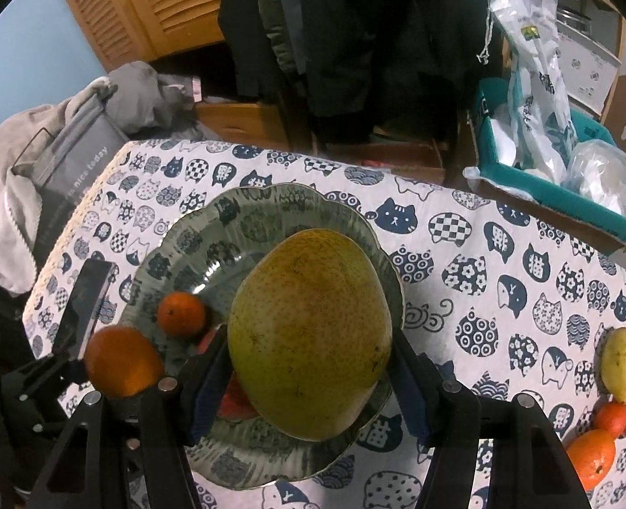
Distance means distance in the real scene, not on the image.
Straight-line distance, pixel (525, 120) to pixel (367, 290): 16.5 inches.
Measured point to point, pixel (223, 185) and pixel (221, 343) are 9.5 inches apart.
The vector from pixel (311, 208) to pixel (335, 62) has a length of 10.5 inches.
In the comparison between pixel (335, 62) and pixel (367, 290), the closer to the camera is pixel (367, 290).
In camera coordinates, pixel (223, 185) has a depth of 11.8 inches.
